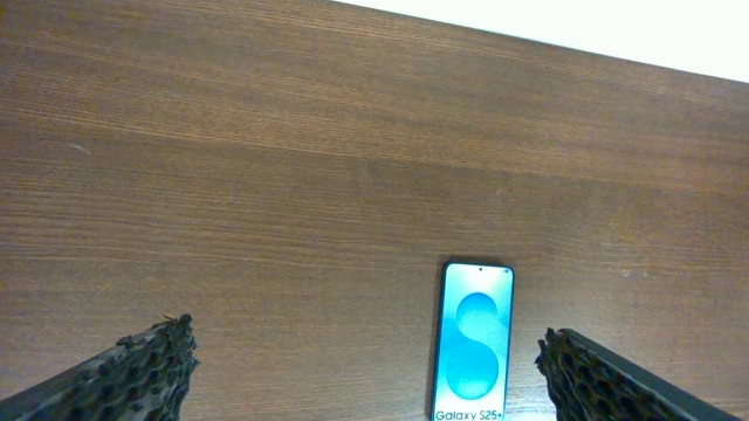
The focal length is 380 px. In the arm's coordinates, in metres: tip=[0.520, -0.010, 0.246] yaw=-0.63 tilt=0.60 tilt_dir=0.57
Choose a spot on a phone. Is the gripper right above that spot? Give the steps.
Phone: at (472, 360)
Where the gripper would land: (306, 274)
Offset right in the picture ≈ 0.158 m
Offset up in the picture ≈ -0.083 m
Picture right, in the arm's axes = (cos(yaw), sin(yaw)) = (cos(-0.63), sin(-0.63)) = (0.808, -0.589)
Picture up, in the arm's axes = (-sin(yaw), cos(yaw)) = (0.589, 0.808)
Move = offset right × picture right + offset up × picture up = 0.158 × (0.808, -0.589) + (-0.083) × (0.589, 0.808) = (0.079, -0.160) m
Target = tip + move = (0.520, -0.010) + (0.079, -0.160) = (0.599, -0.170) m
Length of the move = √(0.079² + (-0.160)²) = 0.178 m
Lined up (within 0.02 m)? 0.178 ≥ 0.02, so no
